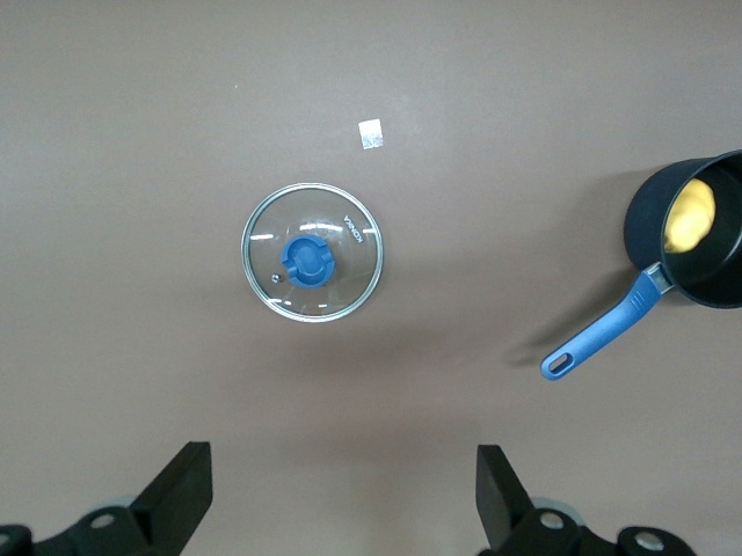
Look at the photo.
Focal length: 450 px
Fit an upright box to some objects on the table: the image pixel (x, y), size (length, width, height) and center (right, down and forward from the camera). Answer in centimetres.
glass pot lid: [312, 251]; [16.6, 16.3, 5.7]; [-7.0, -2.3, 52.4] cm

